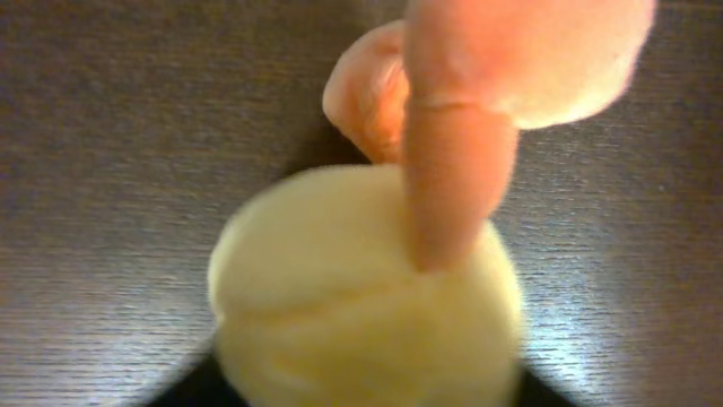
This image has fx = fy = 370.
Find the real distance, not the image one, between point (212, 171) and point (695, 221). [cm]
They're about 15.3 cm apart.
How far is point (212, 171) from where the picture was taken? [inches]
Maybe 4.3 in.
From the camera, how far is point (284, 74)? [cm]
About 10.4 cm from the camera.
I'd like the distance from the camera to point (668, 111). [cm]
Estimated at 10.9 cm.
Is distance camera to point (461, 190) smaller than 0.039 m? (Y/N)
N
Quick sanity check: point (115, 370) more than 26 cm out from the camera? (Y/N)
N
